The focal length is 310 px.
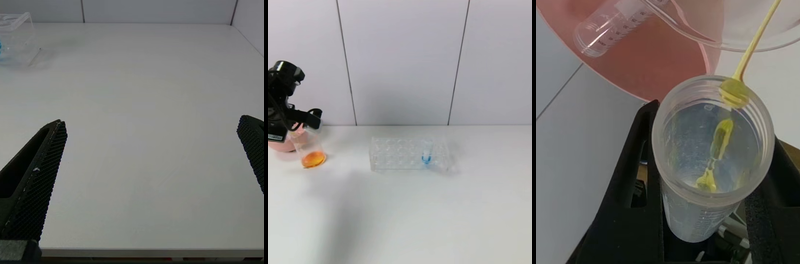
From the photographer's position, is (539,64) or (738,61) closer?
(738,61)

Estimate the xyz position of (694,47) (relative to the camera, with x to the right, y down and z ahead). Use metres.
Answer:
(0.022, -0.069, 0.253)

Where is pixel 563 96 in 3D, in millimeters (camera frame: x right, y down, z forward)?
(-142, -49, 424)

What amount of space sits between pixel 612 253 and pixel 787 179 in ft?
0.165

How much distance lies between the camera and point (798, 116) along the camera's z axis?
0.314 metres

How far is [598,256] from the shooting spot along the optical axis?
0.223 feet

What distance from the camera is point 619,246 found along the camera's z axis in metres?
0.070

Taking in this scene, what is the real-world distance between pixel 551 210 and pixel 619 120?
0.665 feet

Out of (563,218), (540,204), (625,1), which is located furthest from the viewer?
(563,218)

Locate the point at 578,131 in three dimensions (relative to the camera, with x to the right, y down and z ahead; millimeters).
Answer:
(-142, -2, 497)

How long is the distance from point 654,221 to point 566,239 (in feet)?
2.020

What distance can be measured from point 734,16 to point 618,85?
115 millimetres

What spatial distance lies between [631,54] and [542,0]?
83mm

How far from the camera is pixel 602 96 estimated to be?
51.8cm

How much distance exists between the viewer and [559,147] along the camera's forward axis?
18.48 inches

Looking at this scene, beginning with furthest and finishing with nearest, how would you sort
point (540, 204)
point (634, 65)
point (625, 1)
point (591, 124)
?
point (591, 124)
point (540, 204)
point (634, 65)
point (625, 1)

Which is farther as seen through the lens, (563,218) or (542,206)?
(563,218)

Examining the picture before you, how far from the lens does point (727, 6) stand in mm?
244

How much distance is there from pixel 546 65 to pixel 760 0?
25.8 centimetres

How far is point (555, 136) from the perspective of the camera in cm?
44.8

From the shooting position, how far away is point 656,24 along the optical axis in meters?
0.273

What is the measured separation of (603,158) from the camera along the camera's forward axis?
0.620 metres

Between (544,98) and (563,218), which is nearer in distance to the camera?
(544,98)
